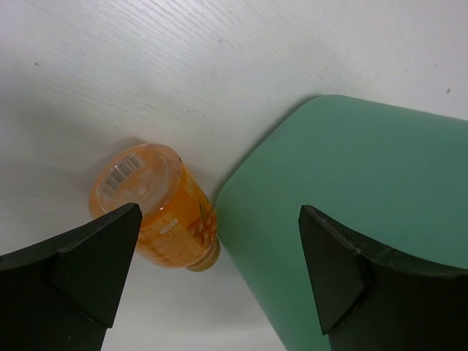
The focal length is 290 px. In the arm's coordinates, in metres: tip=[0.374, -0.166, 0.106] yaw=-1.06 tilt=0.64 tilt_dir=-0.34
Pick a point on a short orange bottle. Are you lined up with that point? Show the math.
Short orange bottle: at (157, 212)
Spot straight below the gripper: (191, 181)
Offset right in the image ≈ -0.026 m
Offset up in the image ≈ -0.007 m
Image right, in the arm's axes = (cos(yaw), sin(yaw)) = (cos(-1.06), sin(-1.06)) = (0.489, -0.872)
Image up, in the arm's axes = (-sin(yaw), cos(yaw)) = (0.872, 0.489)
Move = offset right × image right + offset up × image up = -0.026 × (0.489, -0.872) + (-0.007) × (0.872, 0.489) = (-0.019, 0.019) m
Goal = tip + move = (0.374, -0.166) + (-0.019, 0.019) = (0.355, -0.147) m
Length of the move = √((-0.019)² + 0.019²) = 0.027 m
Lined up (within 0.02 m)? 0.027 ≥ 0.02, so no
